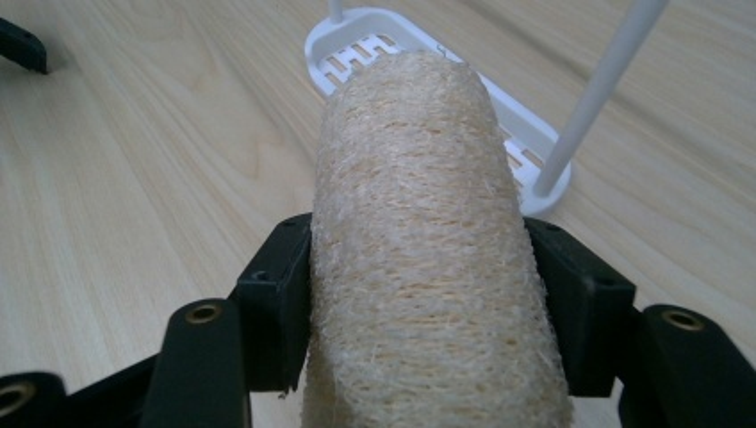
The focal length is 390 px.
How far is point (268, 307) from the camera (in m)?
0.07
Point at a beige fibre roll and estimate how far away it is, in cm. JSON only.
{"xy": [434, 355], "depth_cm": 6.0}
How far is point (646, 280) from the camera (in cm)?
16.0
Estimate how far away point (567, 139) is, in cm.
13.5
